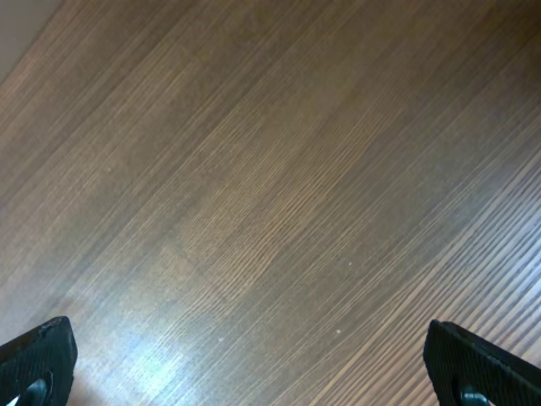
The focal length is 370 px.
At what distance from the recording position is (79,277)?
401 mm

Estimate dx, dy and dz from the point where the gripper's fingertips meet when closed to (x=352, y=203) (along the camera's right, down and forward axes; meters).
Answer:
(0.085, -0.034, 0.273)

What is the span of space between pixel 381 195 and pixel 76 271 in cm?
34.0

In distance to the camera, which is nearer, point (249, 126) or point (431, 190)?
point (431, 190)

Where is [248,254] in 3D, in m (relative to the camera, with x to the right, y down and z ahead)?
(-0.023, 0.053, 0.378)

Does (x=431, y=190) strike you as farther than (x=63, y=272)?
No

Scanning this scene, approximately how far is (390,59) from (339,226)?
177 millimetres

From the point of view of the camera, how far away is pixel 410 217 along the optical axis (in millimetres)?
360

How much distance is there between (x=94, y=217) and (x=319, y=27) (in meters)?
0.321

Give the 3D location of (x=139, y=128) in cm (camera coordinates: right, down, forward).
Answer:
(-14.7, -8.4, 40.3)

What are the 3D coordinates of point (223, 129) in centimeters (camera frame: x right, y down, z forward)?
(-5.0, -7.9, 39.1)

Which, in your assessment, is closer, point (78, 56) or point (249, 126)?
point (249, 126)

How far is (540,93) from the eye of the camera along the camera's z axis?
352mm

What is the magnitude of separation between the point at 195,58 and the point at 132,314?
288mm

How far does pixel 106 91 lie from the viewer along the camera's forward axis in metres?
0.411

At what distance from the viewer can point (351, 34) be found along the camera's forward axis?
38.0 cm

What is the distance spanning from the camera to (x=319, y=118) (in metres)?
0.378

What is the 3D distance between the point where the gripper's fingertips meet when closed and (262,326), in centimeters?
29.2

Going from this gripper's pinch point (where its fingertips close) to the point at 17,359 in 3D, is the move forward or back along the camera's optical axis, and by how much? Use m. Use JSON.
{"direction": "back", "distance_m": 0.025}

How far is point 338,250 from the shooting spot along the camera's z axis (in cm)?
36.7

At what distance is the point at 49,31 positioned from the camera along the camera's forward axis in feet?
1.392

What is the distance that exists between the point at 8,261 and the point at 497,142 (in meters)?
0.542

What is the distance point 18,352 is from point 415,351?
1.170 feet

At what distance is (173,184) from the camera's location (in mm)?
394

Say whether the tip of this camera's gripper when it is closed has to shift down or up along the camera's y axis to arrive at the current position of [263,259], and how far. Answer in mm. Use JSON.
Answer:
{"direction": "down", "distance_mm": 24}
